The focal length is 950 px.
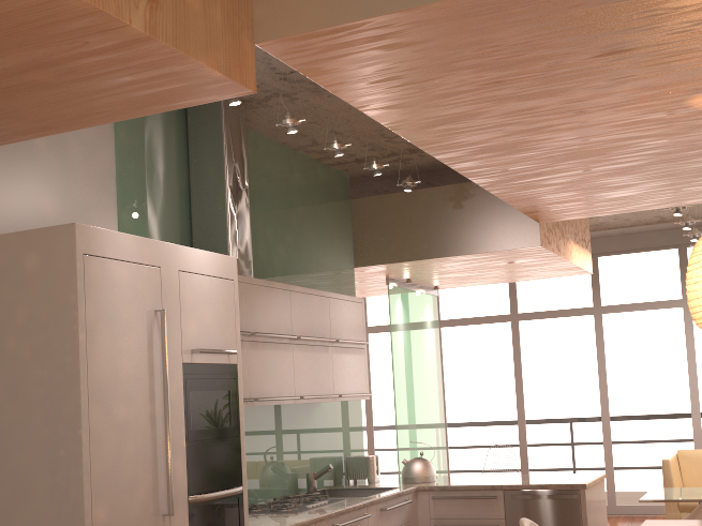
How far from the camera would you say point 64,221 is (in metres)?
4.71

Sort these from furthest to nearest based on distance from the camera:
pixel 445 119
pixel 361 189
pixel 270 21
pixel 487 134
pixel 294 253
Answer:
1. pixel 361 189
2. pixel 294 253
3. pixel 487 134
4. pixel 445 119
5. pixel 270 21

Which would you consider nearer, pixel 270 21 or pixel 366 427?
pixel 270 21

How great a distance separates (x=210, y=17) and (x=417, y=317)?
6286 mm

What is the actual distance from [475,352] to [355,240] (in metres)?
4.50

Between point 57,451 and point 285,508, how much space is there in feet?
7.15

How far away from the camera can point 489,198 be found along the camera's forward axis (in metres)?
7.41

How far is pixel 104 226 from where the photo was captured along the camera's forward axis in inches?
196

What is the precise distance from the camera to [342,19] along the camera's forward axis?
3235mm

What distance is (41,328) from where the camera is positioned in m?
3.70

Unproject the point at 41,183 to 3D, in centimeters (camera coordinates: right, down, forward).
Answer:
(-148, -38, 459)

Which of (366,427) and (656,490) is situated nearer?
(656,490)

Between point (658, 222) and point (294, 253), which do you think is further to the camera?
point (658, 222)

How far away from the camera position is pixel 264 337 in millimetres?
5561

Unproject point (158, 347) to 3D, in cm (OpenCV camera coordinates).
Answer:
(-83, 37, 407)

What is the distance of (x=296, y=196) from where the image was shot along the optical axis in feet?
23.0

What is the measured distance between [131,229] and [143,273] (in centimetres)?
118

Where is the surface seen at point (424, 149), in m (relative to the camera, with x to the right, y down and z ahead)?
(0.38, -0.58, 4.89)

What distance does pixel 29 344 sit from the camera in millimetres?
3721

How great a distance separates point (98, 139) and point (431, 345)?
513cm

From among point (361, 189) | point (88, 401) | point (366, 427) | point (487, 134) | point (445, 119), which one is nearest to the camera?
point (88, 401)

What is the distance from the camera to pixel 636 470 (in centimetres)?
1090

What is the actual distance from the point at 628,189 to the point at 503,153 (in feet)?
4.76
